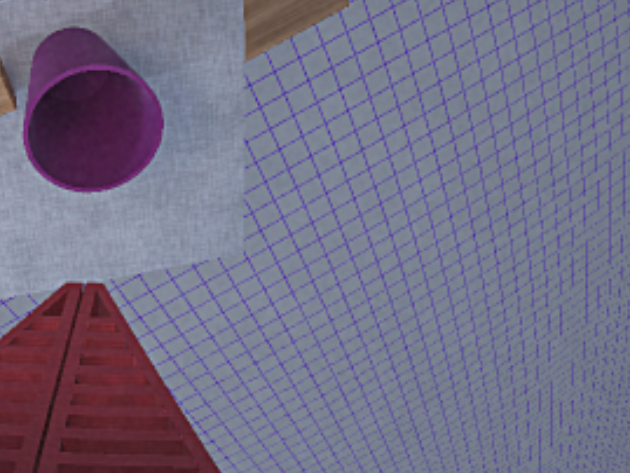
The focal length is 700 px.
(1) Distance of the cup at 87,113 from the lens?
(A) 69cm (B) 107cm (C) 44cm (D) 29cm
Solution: C
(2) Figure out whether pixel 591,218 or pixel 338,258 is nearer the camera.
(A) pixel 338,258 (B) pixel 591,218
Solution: A
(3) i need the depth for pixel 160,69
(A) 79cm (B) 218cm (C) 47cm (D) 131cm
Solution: C
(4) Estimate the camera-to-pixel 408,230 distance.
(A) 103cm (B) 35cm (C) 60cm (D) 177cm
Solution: D
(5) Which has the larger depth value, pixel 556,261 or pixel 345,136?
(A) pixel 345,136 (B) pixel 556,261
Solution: B
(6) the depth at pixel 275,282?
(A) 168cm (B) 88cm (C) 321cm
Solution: A
